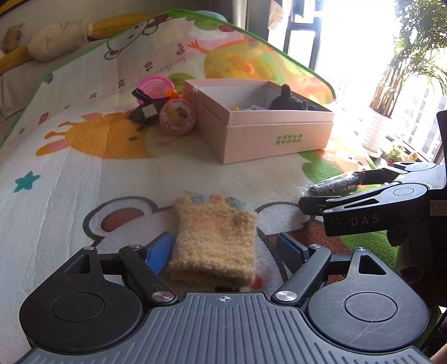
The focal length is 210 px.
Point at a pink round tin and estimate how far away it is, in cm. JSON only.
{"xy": [176, 114], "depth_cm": 29.6}
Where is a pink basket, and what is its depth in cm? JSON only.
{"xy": [155, 86], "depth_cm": 39.1}
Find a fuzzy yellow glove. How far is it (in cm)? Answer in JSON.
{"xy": [215, 240], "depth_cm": 13.8}
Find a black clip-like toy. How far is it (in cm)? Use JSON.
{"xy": [147, 108], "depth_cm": 36.1}
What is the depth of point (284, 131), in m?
0.264
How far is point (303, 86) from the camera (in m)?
0.486
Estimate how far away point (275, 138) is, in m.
0.266
